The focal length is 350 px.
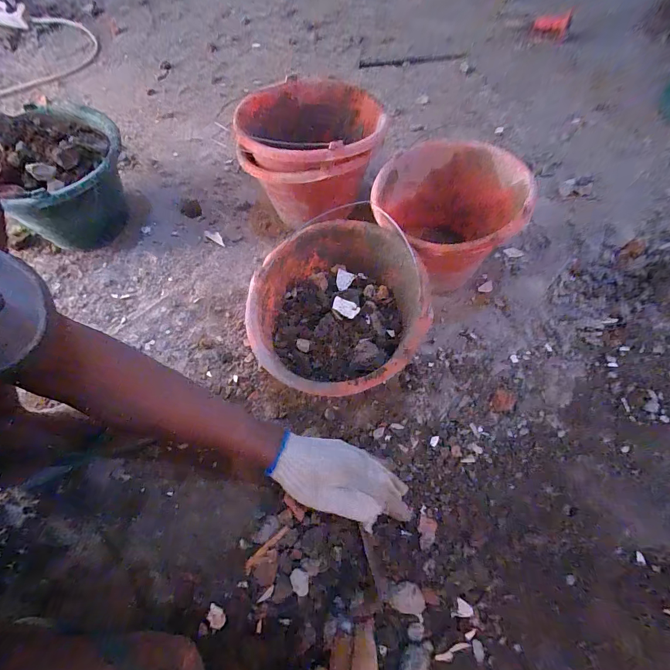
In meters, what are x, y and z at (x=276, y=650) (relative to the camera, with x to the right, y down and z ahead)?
(-0.068, 0.362, 0.388)

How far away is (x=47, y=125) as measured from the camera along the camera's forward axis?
0.592 meters

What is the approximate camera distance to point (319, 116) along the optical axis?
26.19 inches

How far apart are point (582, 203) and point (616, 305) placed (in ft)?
0.805

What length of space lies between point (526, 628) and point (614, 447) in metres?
0.266

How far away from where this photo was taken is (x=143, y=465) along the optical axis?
0.485 meters

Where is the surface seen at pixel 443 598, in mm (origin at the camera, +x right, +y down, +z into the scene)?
(127, 313, 417)

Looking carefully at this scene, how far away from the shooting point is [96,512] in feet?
1.520

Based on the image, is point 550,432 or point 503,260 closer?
point 550,432

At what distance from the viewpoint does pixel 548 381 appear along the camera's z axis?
1.846 feet

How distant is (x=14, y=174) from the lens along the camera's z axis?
1.772 ft

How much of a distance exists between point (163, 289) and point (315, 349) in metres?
0.365

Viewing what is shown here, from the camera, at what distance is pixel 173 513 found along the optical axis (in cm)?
46.7

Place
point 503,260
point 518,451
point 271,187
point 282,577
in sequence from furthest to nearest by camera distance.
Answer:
1. point 503,260
2. point 271,187
3. point 518,451
4. point 282,577

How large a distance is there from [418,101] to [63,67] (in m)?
0.986

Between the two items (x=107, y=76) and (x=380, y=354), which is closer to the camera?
(x=380, y=354)

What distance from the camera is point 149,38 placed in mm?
1030

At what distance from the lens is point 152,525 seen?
46.0cm

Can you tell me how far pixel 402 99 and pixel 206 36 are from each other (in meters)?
0.593

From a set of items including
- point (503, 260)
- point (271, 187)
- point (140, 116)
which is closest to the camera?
point (271, 187)

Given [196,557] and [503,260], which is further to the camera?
[503,260]

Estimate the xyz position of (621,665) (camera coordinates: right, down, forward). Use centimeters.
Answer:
(31.6, 36.8, 39.9)

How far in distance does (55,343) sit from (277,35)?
46.23 inches
